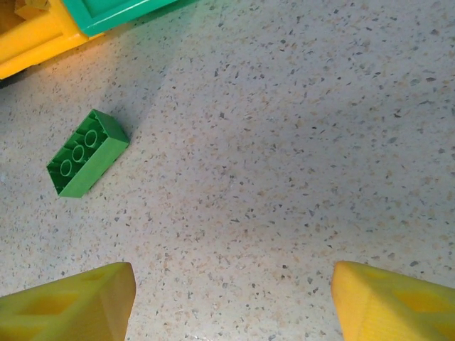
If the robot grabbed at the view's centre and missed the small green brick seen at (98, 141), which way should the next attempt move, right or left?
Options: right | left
left
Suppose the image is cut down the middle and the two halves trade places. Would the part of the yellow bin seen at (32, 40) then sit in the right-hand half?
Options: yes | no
yes
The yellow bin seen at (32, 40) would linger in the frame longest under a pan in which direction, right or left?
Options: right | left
left
